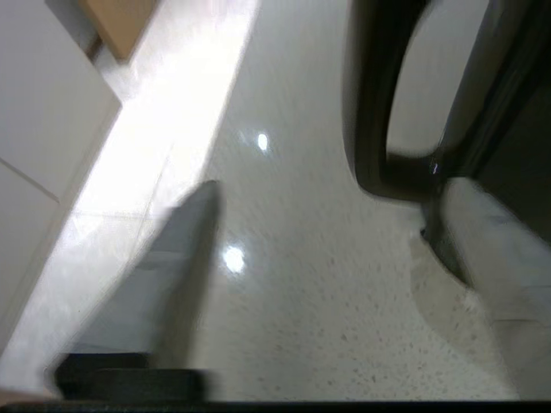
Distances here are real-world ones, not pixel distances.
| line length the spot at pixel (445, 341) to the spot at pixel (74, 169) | 158 cm |
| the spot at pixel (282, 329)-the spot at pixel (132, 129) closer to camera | the spot at pixel (282, 329) |
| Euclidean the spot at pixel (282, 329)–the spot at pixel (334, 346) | 4 cm |
